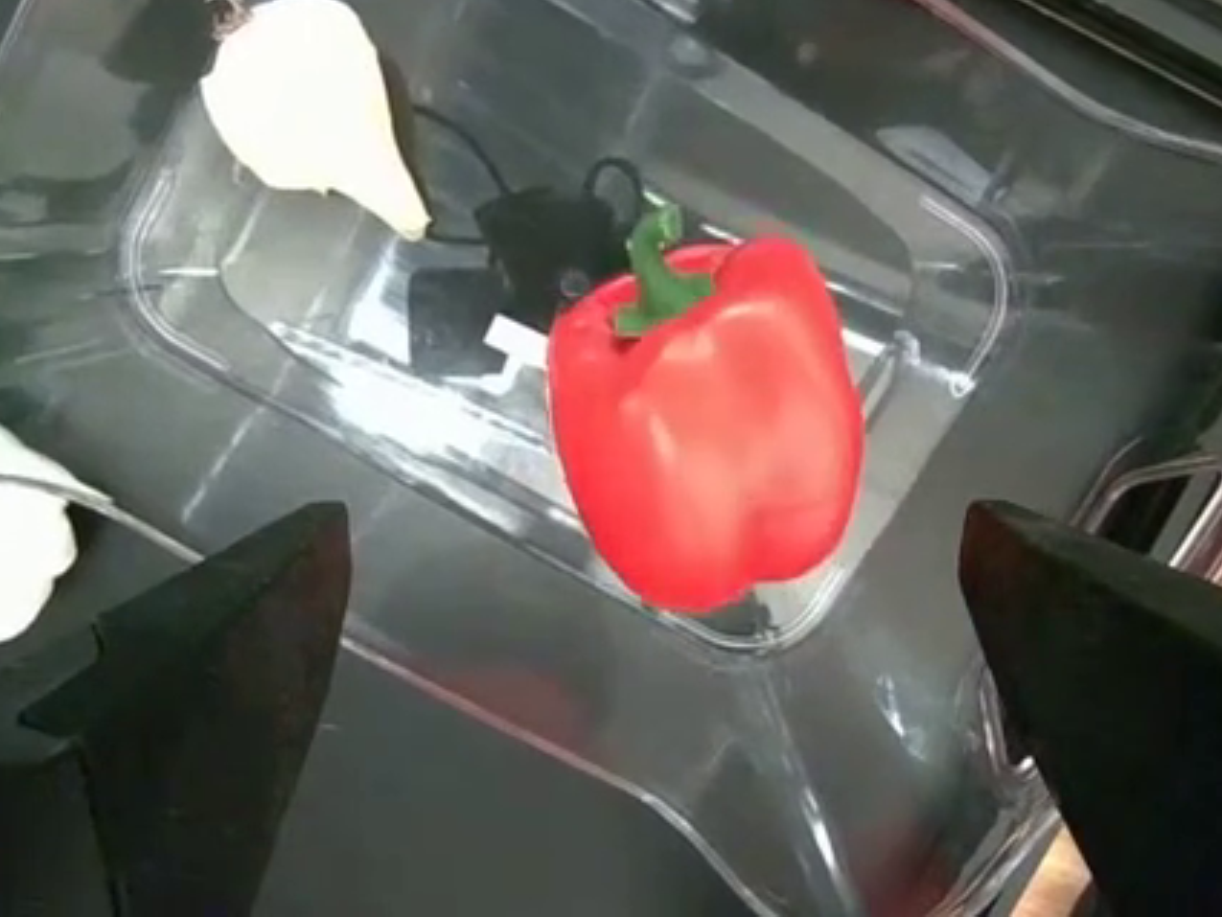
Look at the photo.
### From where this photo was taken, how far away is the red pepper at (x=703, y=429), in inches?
8 inches.

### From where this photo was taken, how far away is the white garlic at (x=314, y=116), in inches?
9 inches.

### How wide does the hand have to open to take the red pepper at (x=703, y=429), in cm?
7 centimeters.

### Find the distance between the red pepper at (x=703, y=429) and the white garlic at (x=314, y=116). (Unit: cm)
12 centimeters.

